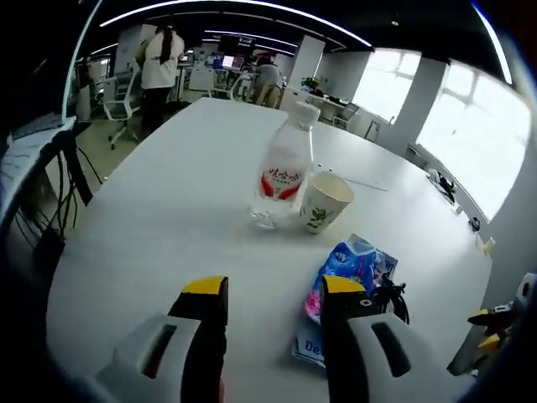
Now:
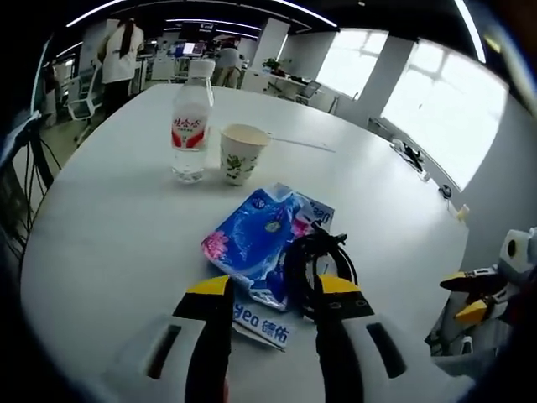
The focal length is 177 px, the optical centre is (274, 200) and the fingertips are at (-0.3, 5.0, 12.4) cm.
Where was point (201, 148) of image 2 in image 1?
[292, 199]
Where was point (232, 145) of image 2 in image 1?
[323, 200]
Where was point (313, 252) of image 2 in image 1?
[382, 301]
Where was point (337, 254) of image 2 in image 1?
[397, 301]
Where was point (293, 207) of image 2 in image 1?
[374, 264]
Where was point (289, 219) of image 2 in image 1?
[372, 275]
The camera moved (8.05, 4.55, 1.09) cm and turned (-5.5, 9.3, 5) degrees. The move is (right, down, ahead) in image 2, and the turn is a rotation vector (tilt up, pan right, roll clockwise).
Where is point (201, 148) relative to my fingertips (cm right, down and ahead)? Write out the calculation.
In image 1: (292, 199)
Lens distortion: too large to triangulate
Estimated depth ~ 21.0 cm
Right of the camera ~ -9.4 cm
Down from the camera ~ -6.7 cm
From the fingertips = (right, down, depth) - fingertips = (-9.4, -6.7, 21.0) - (-0.3, 5.0, 12.4) = (-9.1, -11.7, 8.6) cm
Between the fingers? no
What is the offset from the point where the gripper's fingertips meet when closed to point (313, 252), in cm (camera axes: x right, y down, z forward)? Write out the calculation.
In image 1: (382, 301)
Lens distortion: too large to triangulate
Estimated depth ~ 20.5 cm
Right of the camera ~ 4.7 cm
Down from the camera ~ 6.3 cm
From the fingertips = (right, down, depth) - fingertips = (4.7, 6.3, 20.5) - (-0.3, 5.0, 12.4) = (5.0, 1.3, 8.1) cm
Between the fingers? no
